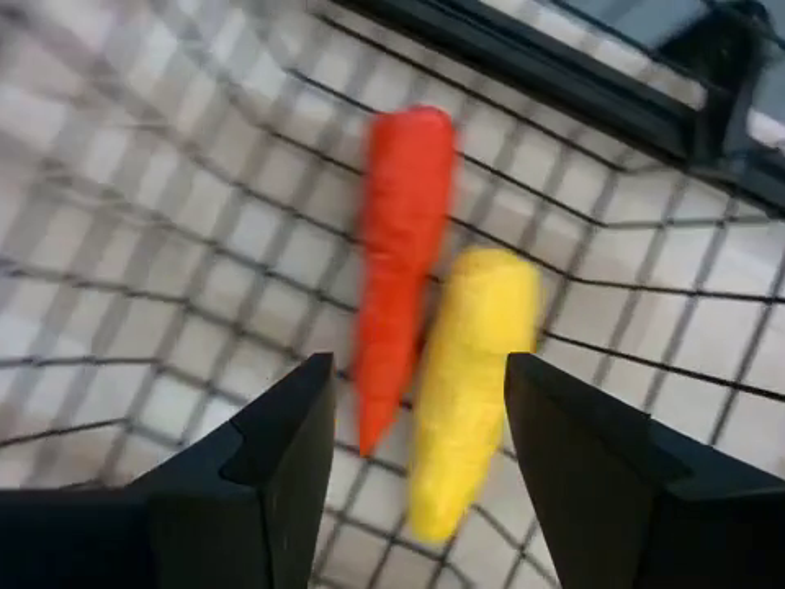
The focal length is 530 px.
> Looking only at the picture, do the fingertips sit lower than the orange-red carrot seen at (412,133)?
Yes
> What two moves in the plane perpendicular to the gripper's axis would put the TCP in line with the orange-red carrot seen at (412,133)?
Right by 0.001m, up by 0.040m
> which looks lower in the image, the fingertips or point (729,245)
The fingertips
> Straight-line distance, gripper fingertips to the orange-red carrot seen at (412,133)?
About 0.128m
